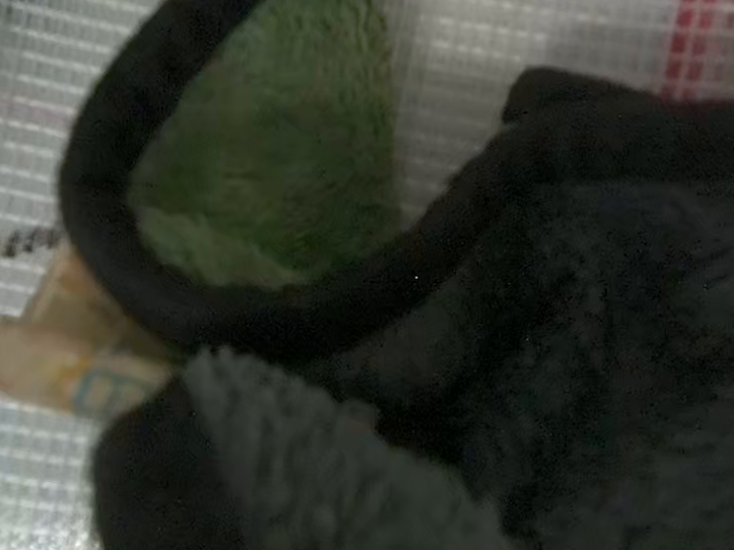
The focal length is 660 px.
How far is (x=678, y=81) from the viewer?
92 mm

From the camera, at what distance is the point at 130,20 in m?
0.101

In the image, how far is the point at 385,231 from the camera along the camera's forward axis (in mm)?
96

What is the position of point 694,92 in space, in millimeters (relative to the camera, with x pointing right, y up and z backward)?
(47, 24, -92)

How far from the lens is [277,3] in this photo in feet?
0.304

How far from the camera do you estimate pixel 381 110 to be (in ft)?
0.316

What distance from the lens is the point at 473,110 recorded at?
0.097 m

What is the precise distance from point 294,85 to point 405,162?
0.020 m

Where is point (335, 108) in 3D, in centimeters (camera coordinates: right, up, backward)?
(-0.4, 2.3, -9.5)

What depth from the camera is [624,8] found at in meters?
0.092

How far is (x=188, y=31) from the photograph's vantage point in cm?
9.1

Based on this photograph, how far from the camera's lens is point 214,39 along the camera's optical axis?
0.303 ft

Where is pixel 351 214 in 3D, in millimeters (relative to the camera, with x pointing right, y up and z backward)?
(-2, 9, -96)
